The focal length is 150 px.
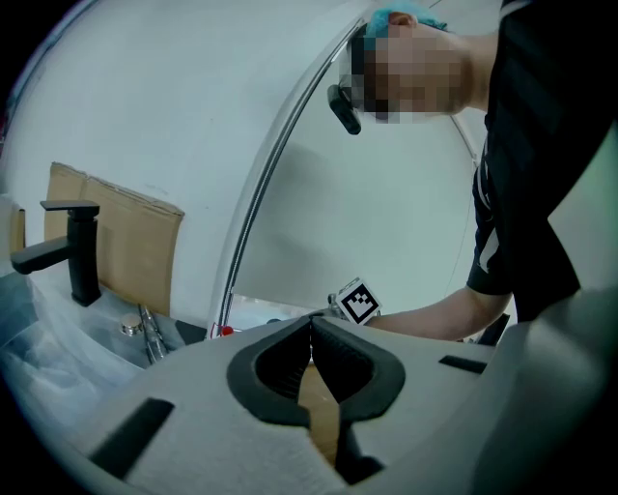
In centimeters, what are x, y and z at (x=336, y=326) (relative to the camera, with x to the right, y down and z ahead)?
(2.0, 5.5, 9.3)

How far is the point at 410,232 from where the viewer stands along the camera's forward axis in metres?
0.702

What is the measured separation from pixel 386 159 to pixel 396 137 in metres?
0.166

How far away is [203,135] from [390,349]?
1.214ft

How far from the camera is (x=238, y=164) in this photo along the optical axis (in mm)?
226

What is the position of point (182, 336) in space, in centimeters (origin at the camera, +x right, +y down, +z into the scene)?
(-21.9, 15.7, 18.6)

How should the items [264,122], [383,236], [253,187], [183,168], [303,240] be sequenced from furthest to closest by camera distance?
[383,236] > [303,240] > [253,187] > [264,122] > [183,168]

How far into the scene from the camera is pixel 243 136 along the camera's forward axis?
217 millimetres

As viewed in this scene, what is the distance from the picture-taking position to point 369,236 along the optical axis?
2.006 ft

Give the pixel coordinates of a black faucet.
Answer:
(69, 254)

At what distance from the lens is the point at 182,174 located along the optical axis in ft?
0.642

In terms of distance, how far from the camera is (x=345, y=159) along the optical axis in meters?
0.509

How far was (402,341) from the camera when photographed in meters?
0.065

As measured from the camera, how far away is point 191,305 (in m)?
0.245

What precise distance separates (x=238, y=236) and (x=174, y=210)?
25.1 cm

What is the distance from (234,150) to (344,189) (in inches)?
16.54

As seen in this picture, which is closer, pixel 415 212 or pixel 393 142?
pixel 393 142

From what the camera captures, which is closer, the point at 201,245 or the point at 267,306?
the point at 201,245
